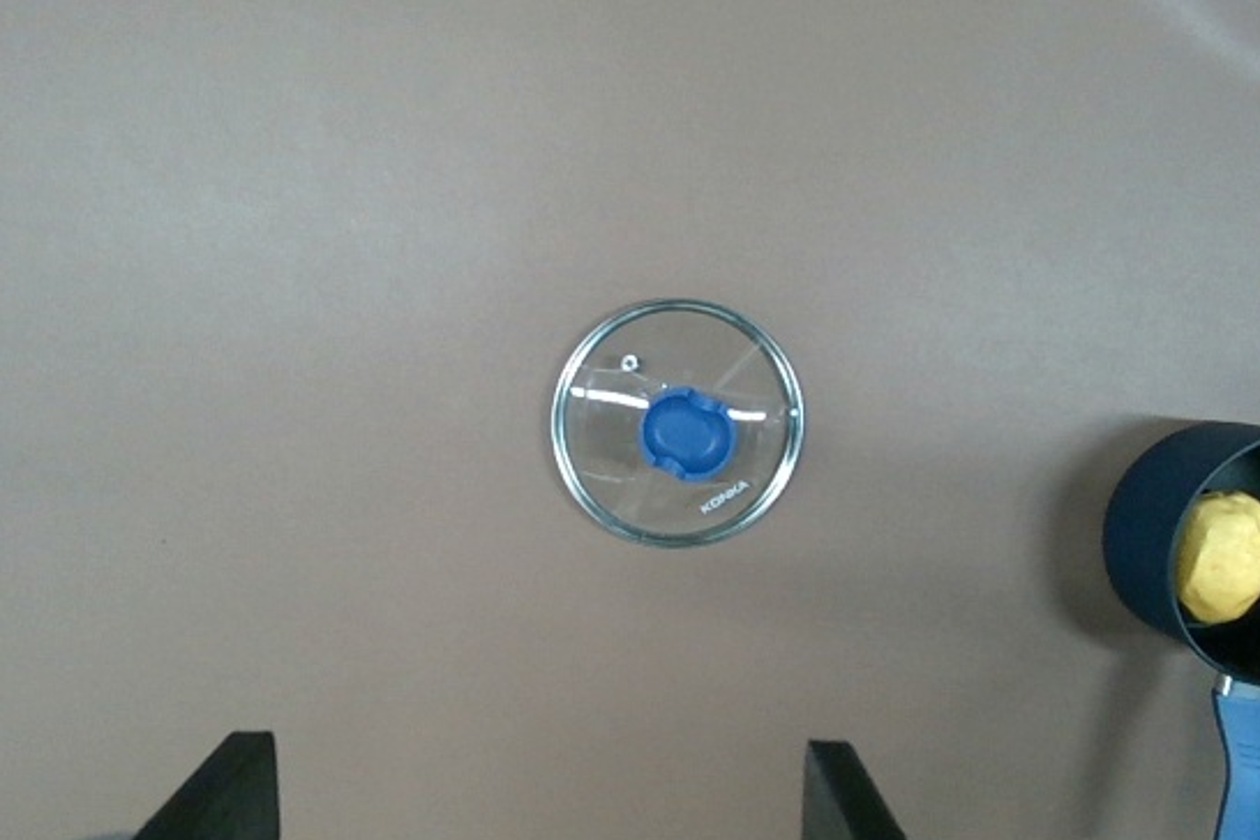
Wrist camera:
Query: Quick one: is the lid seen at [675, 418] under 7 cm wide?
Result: no
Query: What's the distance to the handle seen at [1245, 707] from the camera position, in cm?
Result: Somewhere near 58.0 cm.
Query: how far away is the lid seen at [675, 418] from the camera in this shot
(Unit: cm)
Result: 57.4 cm from the camera.
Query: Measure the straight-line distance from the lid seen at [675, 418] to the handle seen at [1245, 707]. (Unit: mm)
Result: My estimate is 419 mm.
